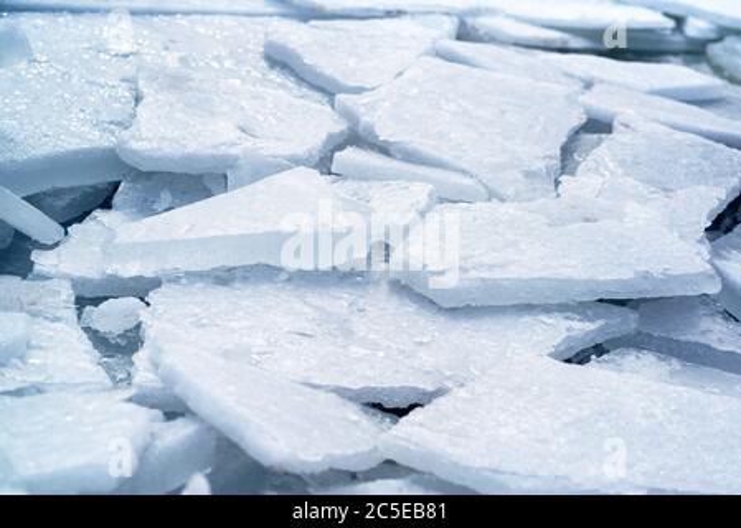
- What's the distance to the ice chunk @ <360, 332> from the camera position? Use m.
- Depth: 2.380 m.
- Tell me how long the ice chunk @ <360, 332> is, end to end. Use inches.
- I'd say 31.5 in.
